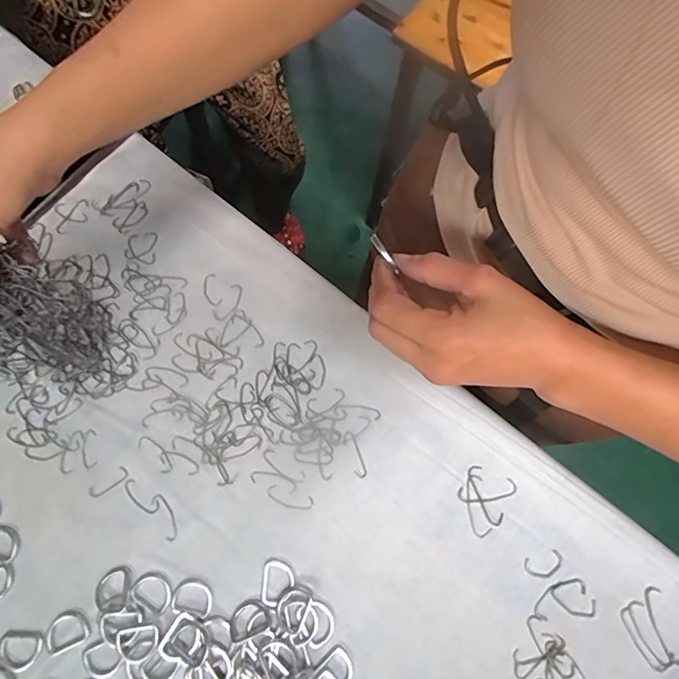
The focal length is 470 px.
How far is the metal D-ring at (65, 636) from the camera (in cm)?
37.8
